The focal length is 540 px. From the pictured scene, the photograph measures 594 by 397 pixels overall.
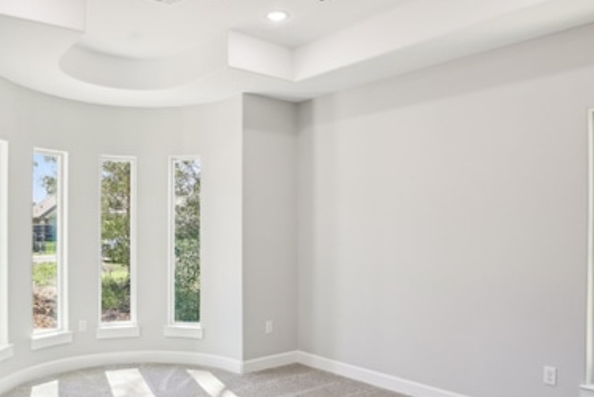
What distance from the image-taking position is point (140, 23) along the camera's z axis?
3.92 m

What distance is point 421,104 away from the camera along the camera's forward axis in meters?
4.38

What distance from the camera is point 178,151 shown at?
5.35 meters

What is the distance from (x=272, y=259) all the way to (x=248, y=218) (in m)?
0.48

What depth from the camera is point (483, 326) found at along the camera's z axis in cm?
390

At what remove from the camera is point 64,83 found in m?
4.38

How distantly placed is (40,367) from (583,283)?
170 inches

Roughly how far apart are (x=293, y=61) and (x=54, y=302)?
310 centimetres

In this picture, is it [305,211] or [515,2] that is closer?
[515,2]

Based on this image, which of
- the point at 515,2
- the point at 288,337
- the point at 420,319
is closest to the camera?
the point at 515,2

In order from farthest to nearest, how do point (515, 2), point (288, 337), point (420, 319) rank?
point (288, 337) > point (420, 319) > point (515, 2)

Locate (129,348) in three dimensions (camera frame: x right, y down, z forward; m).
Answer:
(-1.66, 1.49, 5.13)

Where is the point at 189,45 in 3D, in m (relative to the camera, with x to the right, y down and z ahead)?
(-0.89, -1.26, 4.45)

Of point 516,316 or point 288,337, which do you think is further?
point 288,337

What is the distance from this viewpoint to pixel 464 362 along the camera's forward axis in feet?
13.1

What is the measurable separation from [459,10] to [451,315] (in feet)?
7.01

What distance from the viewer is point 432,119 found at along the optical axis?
14.1 feet

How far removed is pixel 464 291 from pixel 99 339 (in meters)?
3.37

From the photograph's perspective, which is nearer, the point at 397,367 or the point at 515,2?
the point at 515,2

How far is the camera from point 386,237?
15.0ft

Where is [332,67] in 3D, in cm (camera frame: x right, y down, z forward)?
(27, -102, 431)

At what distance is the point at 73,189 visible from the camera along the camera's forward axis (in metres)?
4.92

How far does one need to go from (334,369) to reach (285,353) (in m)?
0.53
